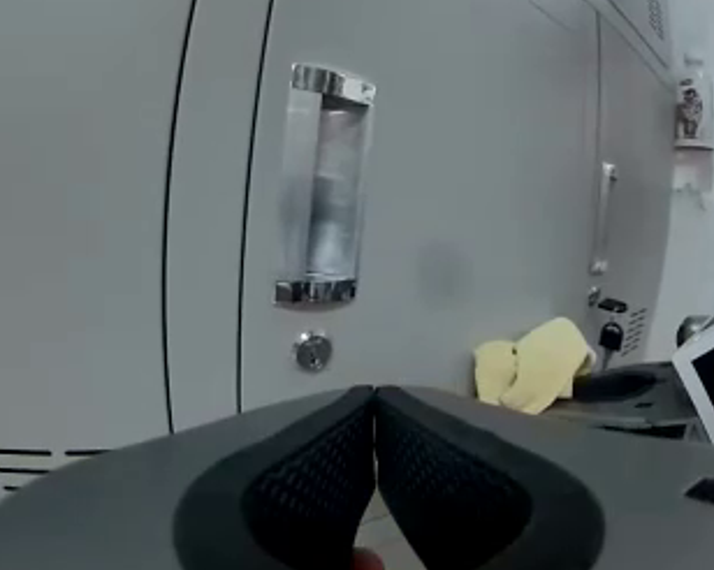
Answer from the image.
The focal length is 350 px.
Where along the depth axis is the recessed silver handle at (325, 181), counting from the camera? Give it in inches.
5.7 in
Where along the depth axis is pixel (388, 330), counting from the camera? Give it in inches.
7.3 in
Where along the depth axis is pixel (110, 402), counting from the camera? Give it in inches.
5.0 in
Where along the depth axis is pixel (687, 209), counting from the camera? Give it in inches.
14.9 in
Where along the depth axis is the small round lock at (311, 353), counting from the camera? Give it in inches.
6.5 in
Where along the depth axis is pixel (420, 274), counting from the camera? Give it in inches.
7.3 in
